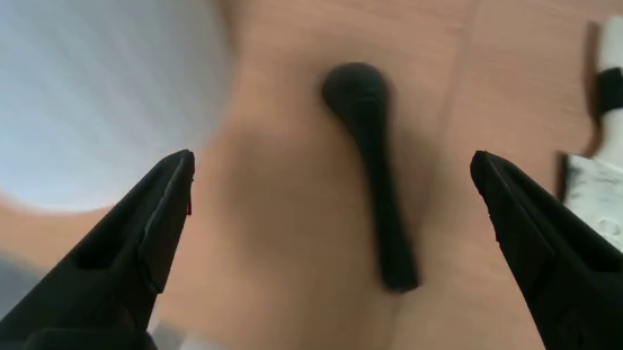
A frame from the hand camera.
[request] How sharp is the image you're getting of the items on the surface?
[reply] Rather blurry
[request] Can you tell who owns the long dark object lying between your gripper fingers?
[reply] No, I can't tell who owns it from the photo.
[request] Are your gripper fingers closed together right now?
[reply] No, they are spread apart.
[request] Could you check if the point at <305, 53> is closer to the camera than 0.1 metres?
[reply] No.
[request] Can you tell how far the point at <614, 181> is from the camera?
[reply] 0.204 metres.
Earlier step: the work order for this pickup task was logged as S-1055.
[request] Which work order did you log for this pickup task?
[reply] S-1055
